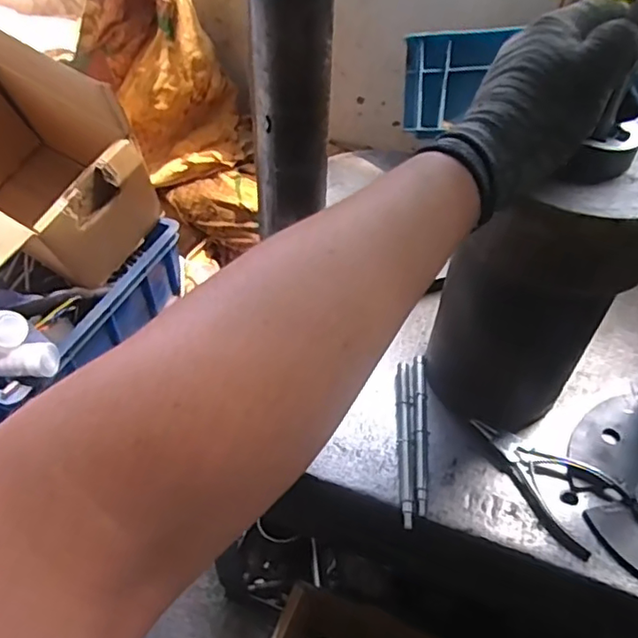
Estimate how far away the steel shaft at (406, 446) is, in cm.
52.2
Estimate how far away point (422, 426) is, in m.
0.528
